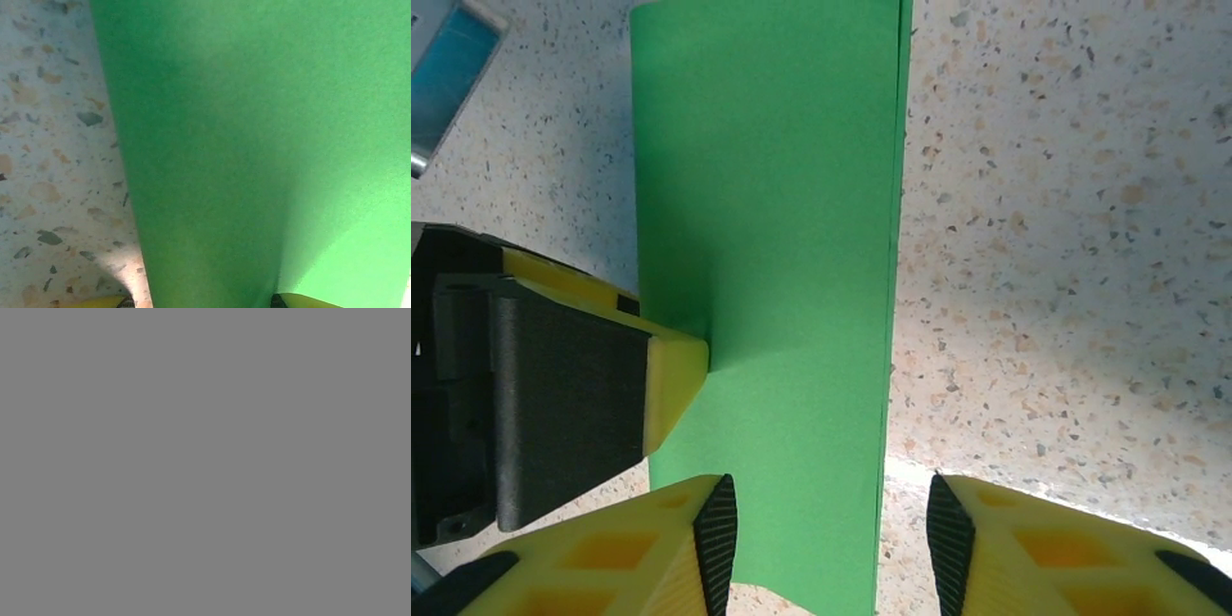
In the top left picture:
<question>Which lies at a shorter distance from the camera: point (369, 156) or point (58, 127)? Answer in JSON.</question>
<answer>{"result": "point (58, 127)"}</answer>
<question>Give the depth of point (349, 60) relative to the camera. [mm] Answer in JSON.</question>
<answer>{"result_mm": 83}</answer>
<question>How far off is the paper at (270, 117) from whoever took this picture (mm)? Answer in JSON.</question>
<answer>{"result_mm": 80}</answer>
